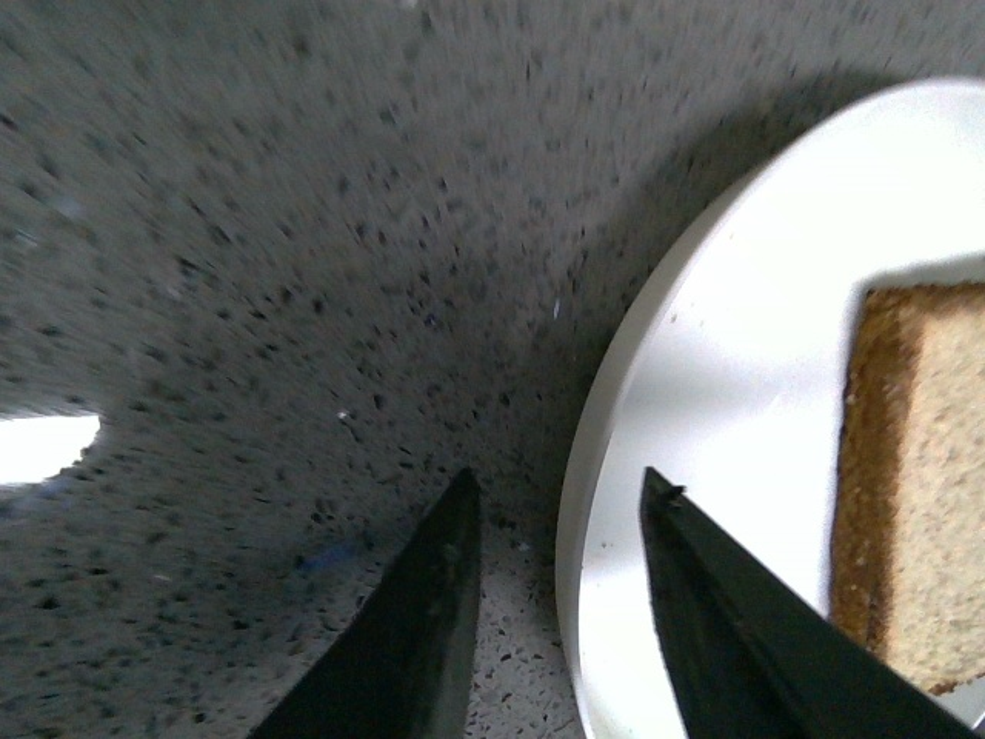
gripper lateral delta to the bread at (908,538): Right: 4 in.
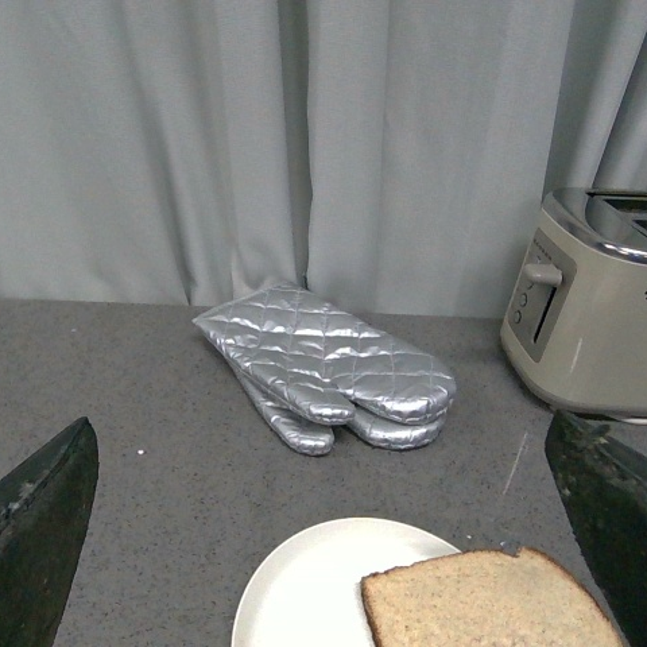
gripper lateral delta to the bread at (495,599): Right: 6 in.
